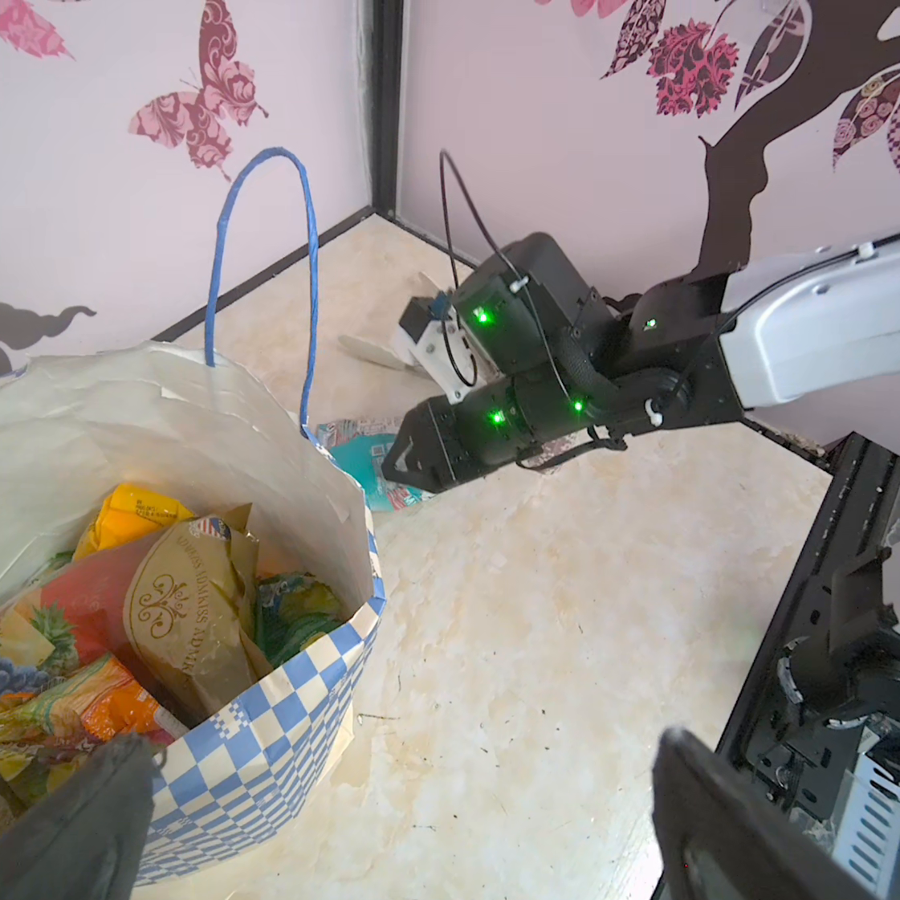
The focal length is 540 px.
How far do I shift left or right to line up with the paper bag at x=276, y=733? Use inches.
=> About 2.0 in to the left.
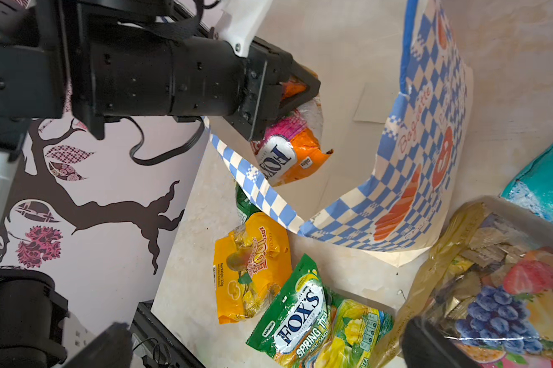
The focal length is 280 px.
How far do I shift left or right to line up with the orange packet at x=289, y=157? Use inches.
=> About 0.7 in to the right.
